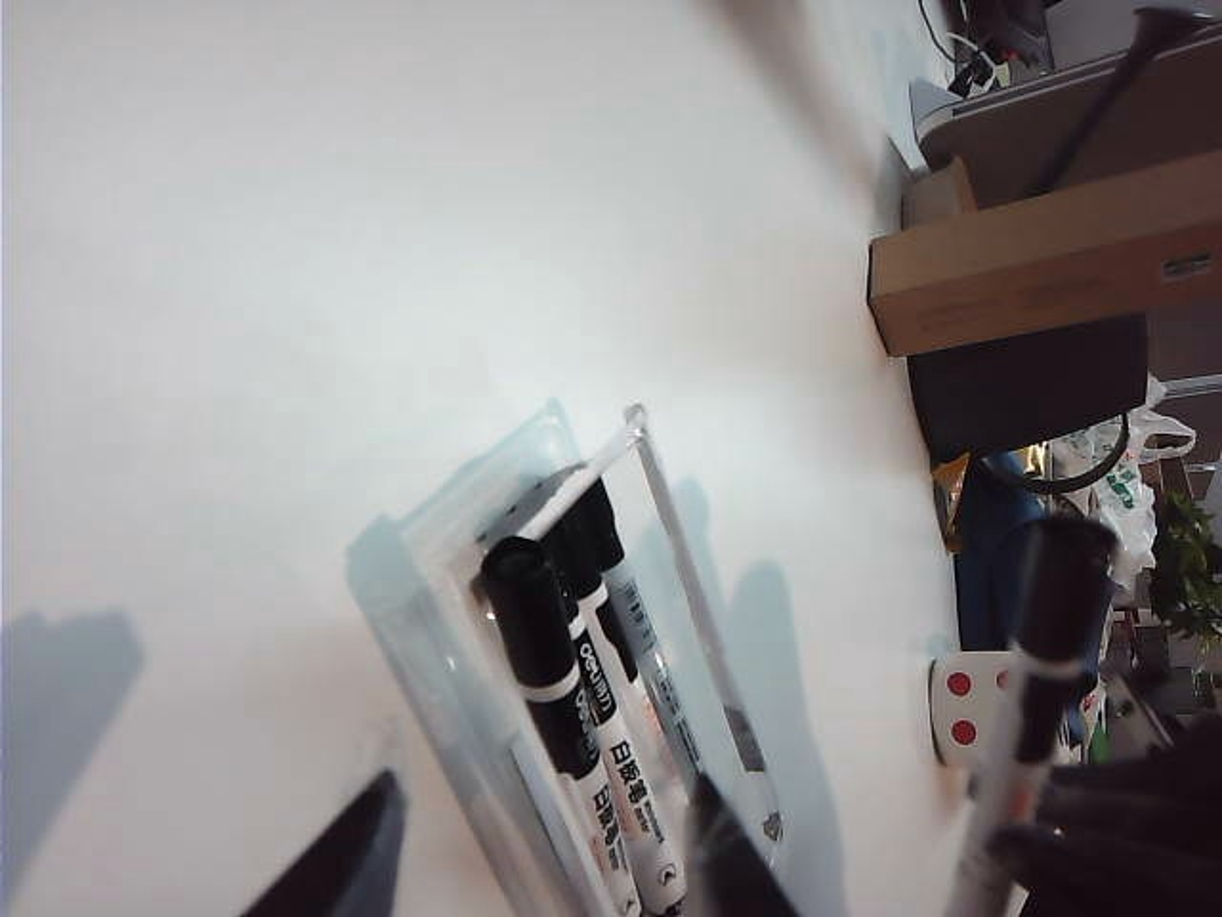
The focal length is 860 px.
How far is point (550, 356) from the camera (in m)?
0.277
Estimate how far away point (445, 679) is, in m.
0.219
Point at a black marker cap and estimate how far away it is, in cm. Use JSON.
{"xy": [520, 577], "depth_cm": 17.9}
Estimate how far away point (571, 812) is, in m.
0.228
